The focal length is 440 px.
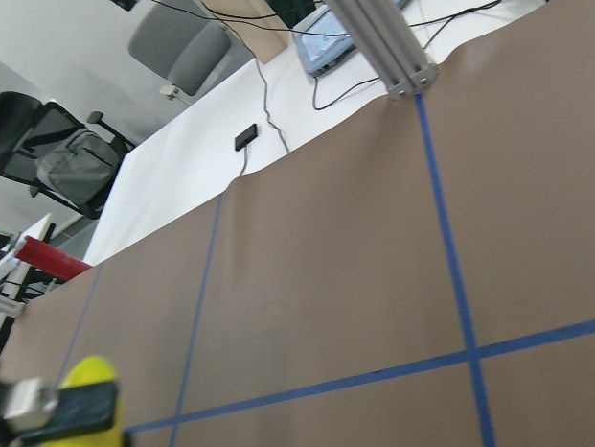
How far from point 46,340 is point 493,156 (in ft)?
3.20

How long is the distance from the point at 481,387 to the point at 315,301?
0.701 ft

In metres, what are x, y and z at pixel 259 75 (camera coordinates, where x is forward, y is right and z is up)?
(1.243, -0.108, 0.417)

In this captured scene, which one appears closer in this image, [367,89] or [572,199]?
[572,199]

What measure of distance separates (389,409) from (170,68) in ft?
7.78

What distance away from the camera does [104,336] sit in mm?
820

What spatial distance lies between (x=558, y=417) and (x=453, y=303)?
12.3 centimetres

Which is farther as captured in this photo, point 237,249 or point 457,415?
point 237,249

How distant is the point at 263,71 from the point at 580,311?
106.9cm

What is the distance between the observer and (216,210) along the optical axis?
78.7cm

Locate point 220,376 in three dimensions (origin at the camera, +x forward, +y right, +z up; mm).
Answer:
(569, -98, -196)

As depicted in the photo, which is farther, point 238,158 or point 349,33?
point 238,158

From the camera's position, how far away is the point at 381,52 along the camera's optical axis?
22.00 inches

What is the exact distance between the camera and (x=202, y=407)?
0.56 metres

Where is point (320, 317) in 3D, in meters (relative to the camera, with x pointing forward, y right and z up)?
(0.512, 0.027, -0.108)

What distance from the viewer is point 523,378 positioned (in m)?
0.35

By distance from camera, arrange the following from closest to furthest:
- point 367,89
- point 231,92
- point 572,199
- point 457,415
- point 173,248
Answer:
point 457,415, point 572,199, point 173,248, point 367,89, point 231,92

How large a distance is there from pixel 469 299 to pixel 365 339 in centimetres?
11.2

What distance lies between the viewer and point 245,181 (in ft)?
2.53

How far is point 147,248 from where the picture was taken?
34.98 inches

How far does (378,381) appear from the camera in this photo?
0.43 meters

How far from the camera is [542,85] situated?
1.547 feet

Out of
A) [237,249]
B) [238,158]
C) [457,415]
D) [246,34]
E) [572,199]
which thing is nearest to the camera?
[457,415]
